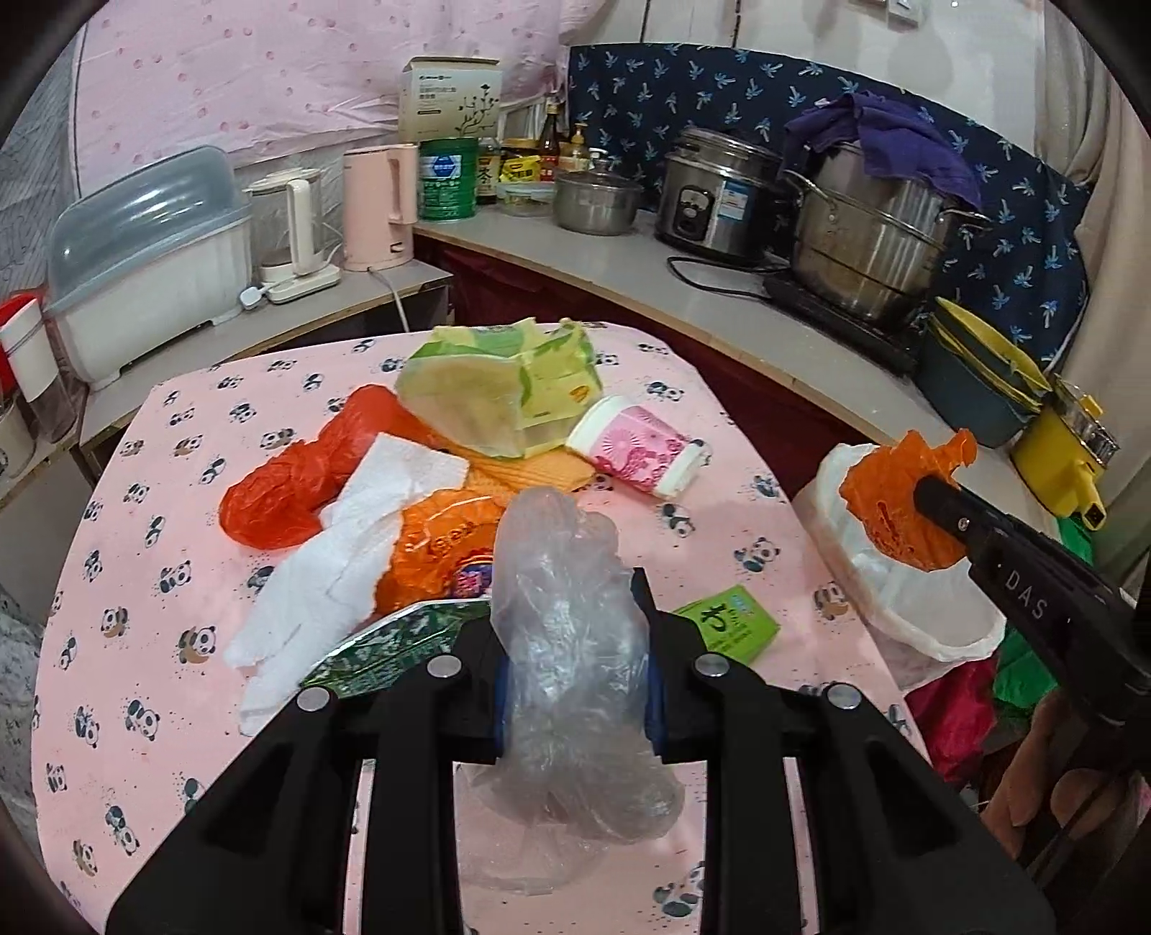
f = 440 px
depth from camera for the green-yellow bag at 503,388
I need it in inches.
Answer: 10.6 inches
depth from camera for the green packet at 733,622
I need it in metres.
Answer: 0.230 metres
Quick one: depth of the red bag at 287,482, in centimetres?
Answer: 24.3 centimetres
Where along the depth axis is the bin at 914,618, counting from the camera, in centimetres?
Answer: 24.0 centimetres
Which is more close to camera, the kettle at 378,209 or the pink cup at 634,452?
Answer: the pink cup
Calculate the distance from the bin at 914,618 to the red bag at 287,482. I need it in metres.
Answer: 0.446 metres
